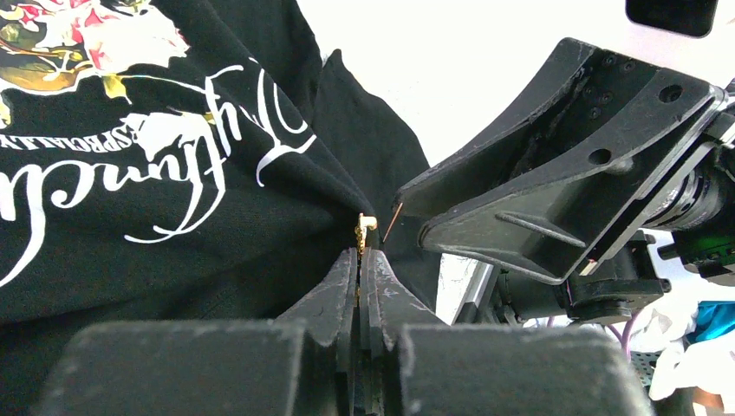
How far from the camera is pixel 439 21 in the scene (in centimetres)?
59.6

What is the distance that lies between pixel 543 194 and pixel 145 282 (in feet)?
0.596

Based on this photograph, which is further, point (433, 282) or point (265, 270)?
point (433, 282)

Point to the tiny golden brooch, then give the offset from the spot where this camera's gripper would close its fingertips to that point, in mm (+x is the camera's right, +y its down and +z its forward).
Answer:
(363, 230), offset (0, -11, 2)

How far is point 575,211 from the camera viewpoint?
17.6 cm

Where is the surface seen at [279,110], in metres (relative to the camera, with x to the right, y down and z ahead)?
(-0.047, -0.053, 0.196)

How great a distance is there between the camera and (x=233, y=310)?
0.192 meters

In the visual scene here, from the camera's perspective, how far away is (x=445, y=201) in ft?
0.629

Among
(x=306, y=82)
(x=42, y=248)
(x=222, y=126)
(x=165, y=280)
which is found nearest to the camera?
(x=42, y=248)

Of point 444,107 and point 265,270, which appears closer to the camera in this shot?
point 265,270

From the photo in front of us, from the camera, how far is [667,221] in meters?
0.217

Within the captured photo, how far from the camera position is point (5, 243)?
13.4cm

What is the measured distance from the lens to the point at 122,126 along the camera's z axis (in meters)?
0.170

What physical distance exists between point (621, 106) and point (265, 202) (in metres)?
0.173

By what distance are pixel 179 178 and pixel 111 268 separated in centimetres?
4.8

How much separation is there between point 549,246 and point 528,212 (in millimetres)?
29

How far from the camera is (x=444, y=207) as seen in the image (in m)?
0.194

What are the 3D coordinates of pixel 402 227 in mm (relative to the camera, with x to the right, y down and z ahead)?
(29, 14, 332)
